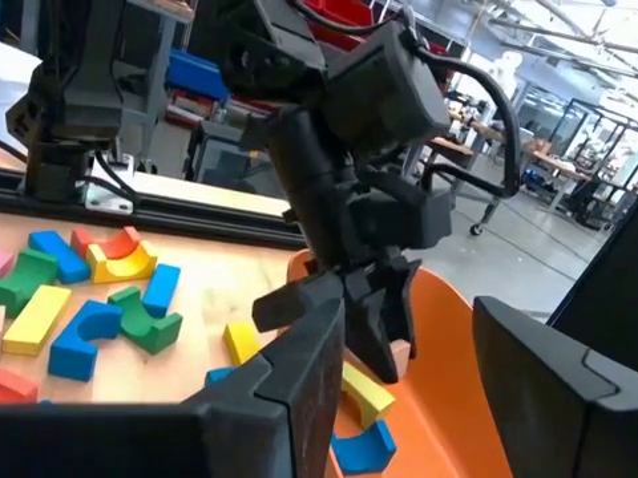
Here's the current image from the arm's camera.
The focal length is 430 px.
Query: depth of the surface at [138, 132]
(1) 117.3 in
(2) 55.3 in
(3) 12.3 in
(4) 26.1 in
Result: (1)
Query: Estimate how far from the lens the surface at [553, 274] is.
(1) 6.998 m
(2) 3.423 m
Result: (2)
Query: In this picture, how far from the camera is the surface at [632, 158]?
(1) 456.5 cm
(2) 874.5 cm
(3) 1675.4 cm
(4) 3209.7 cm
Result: (1)
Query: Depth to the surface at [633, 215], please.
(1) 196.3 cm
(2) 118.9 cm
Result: (2)
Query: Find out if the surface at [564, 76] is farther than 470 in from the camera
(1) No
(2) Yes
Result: (1)
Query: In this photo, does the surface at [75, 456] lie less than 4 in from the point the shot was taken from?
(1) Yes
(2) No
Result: (1)
